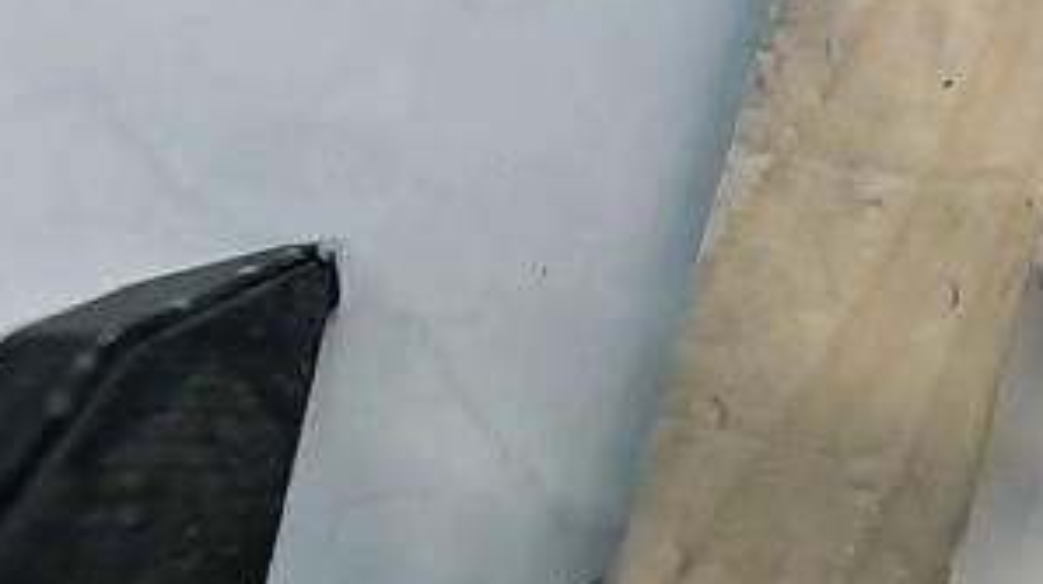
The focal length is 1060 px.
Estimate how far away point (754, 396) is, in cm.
8.9
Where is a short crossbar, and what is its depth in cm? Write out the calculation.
Position in the image: (943, 64)
Opposite edges: (715, 196), (1029, 279)
Size in pixels = √((1029 - 715)² + (279 - 196)²) = 325 px
Actual size ≈ 2.8 cm
Depth = focal length × actual size / size in pixels = 1060 × 2.8 / 325 = 9.1 cm
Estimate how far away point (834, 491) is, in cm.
8.8
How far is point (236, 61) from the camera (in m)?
0.11
